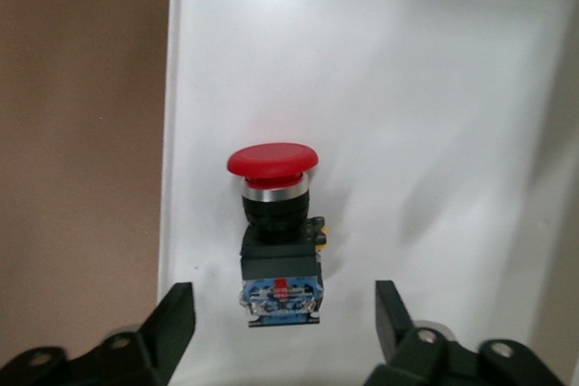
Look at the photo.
1. Q: in the tool frame, how should the end effector translate to align with the red button at (269, 165)? In centimeters, please.
left 0.8 cm, up 5.3 cm
2. the depth at the red button at (269, 165)? In centimeters, please.
about 18.3 cm
